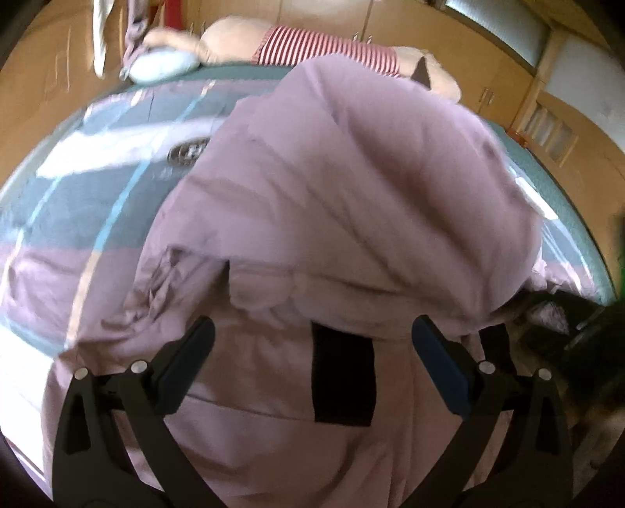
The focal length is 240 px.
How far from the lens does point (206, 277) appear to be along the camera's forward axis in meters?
0.141

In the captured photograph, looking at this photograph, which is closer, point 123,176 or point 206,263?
point 206,263

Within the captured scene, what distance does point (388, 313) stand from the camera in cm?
14.6

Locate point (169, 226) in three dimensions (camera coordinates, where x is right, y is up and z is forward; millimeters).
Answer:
(-86, 13, 126)

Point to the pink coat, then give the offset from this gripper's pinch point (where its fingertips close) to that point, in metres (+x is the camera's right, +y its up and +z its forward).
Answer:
(352, 188), offset (0.024, 0.070, 0.009)

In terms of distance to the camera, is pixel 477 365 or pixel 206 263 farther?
pixel 206 263

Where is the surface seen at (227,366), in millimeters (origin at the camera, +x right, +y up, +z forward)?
(-45, -63, 110)

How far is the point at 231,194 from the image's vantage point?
138 millimetres

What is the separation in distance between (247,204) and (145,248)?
0.083 meters

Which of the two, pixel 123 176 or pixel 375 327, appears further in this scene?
pixel 123 176

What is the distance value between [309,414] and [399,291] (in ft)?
0.304

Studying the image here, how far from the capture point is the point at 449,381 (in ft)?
0.218

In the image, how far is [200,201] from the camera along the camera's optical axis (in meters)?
0.132

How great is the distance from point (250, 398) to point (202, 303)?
0.064 meters

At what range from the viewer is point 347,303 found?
13.9 centimetres

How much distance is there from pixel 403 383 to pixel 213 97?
572 millimetres

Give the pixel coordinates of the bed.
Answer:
(566, 188)

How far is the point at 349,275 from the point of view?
13.8cm

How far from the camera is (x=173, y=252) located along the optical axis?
0.140 meters
